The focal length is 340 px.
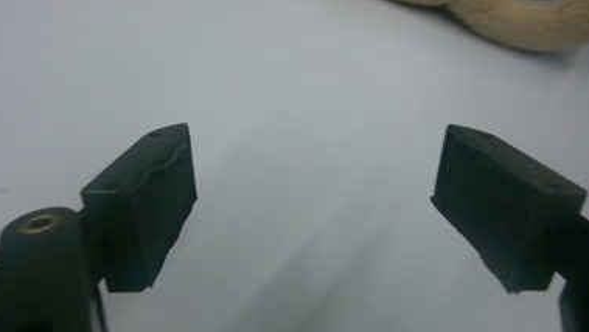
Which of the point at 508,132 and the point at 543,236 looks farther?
the point at 508,132

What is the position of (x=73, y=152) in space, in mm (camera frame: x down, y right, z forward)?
(-7, -111, 169)

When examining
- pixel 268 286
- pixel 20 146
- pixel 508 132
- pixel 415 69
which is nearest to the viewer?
pixel 268 286

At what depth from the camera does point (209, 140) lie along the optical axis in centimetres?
17.9

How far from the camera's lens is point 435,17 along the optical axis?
26.4 centimetres

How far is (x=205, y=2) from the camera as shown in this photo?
255mm

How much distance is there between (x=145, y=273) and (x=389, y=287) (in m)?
0.10

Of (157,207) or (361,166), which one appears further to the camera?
(361,166)

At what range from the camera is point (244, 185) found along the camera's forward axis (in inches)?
6.48

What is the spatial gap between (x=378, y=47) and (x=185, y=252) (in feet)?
0.61

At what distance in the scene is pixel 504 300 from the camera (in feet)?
0.46

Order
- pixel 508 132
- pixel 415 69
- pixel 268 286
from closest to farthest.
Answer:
pixel 268 286, pixel 508 132, pixel 415 69

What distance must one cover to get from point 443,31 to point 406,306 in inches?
8.21

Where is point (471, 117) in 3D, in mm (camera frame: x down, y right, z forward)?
(-30, 107, 202)

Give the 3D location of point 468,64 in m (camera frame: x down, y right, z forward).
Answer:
(-0.071, 0.121, 0.231)

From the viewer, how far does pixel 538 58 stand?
242 millimetres

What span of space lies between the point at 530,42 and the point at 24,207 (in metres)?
0.33

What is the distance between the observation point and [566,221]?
0.07m

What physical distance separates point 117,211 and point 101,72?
173 mm

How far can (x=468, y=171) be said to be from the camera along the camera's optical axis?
0.264 ft

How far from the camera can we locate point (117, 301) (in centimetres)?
13.1

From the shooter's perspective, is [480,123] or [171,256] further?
[480,123]

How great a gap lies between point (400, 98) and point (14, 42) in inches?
9.78
